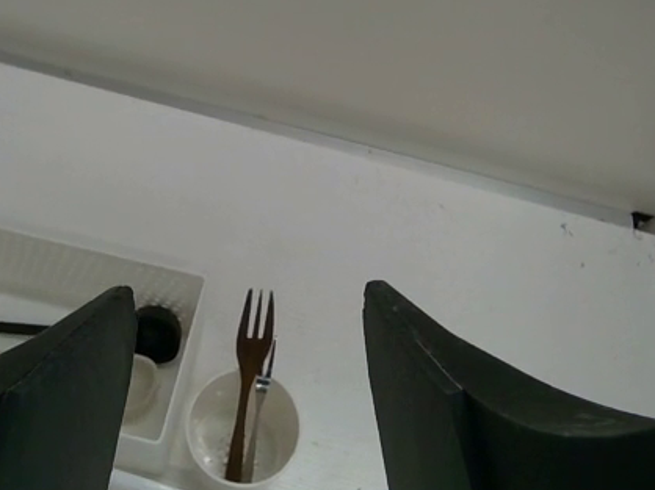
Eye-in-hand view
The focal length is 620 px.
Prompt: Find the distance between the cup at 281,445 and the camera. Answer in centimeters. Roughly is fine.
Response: Depth: 43 cm.

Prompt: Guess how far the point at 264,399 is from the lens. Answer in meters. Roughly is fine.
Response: Somewhere near 0.43 m.

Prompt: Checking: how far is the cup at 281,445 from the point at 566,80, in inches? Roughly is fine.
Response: 16 in

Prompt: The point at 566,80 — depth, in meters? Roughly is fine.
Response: Its depth is about 0.57 m.

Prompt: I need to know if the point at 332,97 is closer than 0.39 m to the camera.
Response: no

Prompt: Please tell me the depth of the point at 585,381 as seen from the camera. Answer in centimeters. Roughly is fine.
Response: 57 cm from the camera.

